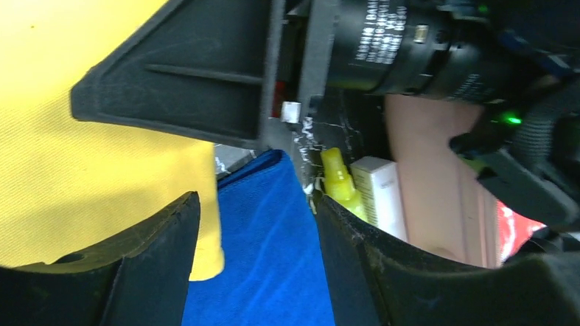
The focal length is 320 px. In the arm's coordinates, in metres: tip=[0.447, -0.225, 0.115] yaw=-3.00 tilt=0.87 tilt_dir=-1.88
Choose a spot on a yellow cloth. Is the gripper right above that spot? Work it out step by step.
Yellow cloth: pixel (62, 180)
Where the gripper would land: (214, 179)
Offset right in the picture ≈ -0.083 m
Offset up in the picture ≈ 0.006 m
Picture right, in the arm's axes = (cos(yaw), sin(yaw)) = (cos(-3.00), sin(-3.00)) = (-0.990, -0.141)
Picture up, in the arm's axes = (-sin(yaw), cos(yaw)) = (0.141, -0.990)
Move = offset right × picture right + offset up × picture up = -0.083 × (-0.990, -0.141) + 0.006 × (0.141, -0.990) = (0.083, 0.006) m
New position = tip + move = (0.447, -0.225) + (0.083, 0.006) = (0.530, -0.219) m
Distance to move = √(0.083² + 0.006²) = 0.083 m
Lined up (within 0.02 m)? 0.083 ≥ 0.02, so no
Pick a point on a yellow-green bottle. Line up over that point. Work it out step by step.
Yellow-green bottle: pixel (342, 192)
Where the gripper would land: (214, 179)
Offset right in the picture ≈ 0.113 m
Offset up in the picture ≈ -0.021 m
Picture right, in the arm's axes = (cos(yaw), sin(yaw)) = (cos(-3.00), sin(-3.00)) = (-0.990, -0.141)
Picture up, in the arm's axes = (-sin(yaw), cos(yaw)) = (0.141, -0.990)
Move = offset right × picture right + offset up × picture up = 0.113 × (-0.990, -0.141) + (-0.021) × (0.141, -0.990) = (-0.115, 0.005) m
New position = tip + move = (0.447, -0.225) + (-0.115, 0.005) = (0.332, -0.220) m
Distance to move = √((-0.115)² + 0.005²) = 0.115 m
Lined up already (within 0.02 m)? 0.115 ≥ 0.02, so no
